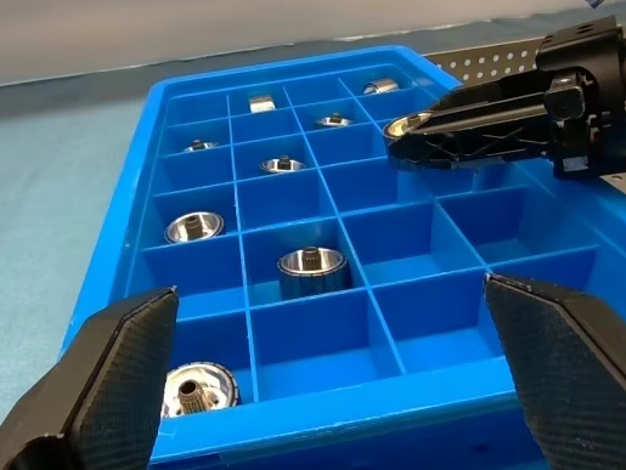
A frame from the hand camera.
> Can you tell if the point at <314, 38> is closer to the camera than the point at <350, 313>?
no
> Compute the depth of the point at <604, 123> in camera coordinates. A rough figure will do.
The depth is 193 millimetres.
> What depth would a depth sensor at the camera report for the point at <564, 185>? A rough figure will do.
That's 222 millimetres.
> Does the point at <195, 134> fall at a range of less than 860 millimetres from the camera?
yes
